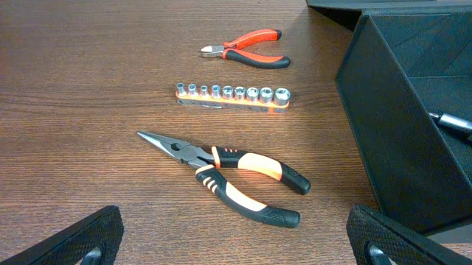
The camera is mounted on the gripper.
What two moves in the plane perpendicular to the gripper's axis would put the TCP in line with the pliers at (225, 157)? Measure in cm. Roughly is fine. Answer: Left by 1 cm; down by 4 cm
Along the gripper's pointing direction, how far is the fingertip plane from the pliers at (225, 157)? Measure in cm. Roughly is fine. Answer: Roughly 11 cm
